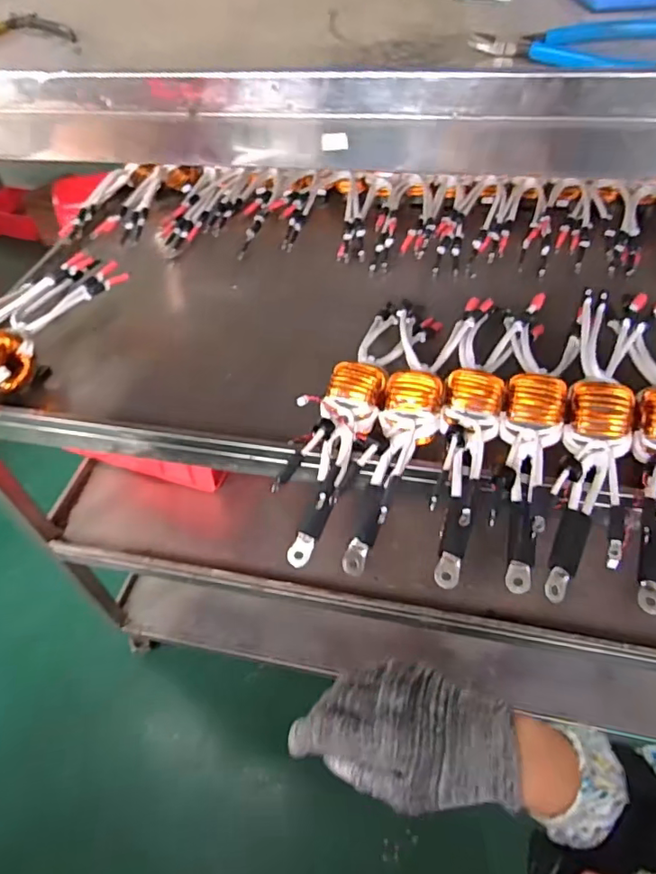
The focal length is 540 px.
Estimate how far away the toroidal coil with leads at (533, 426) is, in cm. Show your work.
Opposite edges: (542, 293), (519, 594)
Real size ≈ 35.2 cm
Size in pixels = √((542 - 519)² + (594 - 293)²) = 302 px
Distance from the camera = focal length × real size / size in pixels = 540 × 35.2 / 302 = 62.9 cm
